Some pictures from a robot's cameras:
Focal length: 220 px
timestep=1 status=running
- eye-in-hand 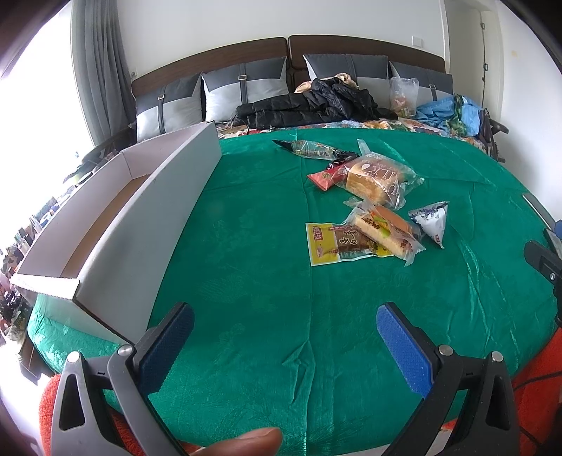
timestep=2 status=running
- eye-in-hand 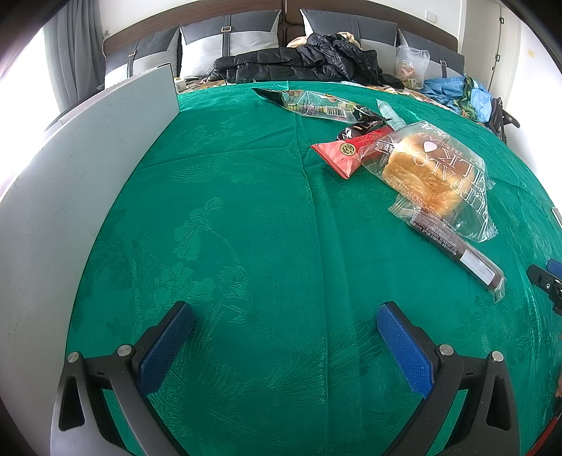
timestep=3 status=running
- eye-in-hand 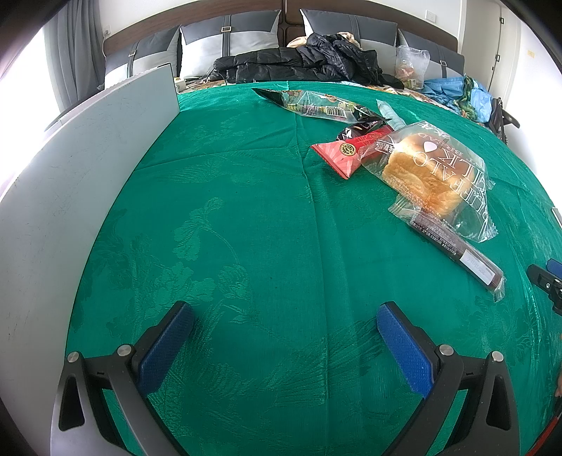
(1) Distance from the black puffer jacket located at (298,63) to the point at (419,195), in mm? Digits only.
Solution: 908
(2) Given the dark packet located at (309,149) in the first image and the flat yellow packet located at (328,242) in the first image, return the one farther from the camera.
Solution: dark packet
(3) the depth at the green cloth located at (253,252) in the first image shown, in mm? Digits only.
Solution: 264
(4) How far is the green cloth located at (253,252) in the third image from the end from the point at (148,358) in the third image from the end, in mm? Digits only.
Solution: 206
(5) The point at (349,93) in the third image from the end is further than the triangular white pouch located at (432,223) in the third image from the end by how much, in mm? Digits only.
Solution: 615
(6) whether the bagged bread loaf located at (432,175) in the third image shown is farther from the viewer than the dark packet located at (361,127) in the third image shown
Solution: no
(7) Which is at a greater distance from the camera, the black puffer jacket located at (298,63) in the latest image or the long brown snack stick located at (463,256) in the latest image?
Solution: black puffer jacket
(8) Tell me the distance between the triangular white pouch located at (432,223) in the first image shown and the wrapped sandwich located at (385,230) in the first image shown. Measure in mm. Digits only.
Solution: 73
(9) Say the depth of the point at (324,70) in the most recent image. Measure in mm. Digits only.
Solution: 693
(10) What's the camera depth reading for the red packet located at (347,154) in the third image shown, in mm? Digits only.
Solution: 171
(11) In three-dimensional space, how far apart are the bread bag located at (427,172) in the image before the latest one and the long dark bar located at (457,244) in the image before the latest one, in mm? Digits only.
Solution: 58
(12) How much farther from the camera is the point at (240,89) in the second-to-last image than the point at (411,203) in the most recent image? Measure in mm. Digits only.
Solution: 207
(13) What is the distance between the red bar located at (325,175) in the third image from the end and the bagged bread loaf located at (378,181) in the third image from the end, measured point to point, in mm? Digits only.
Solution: 96
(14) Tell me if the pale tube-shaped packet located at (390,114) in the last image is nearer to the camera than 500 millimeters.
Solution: yes
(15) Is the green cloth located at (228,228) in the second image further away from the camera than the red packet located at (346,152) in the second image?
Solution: no
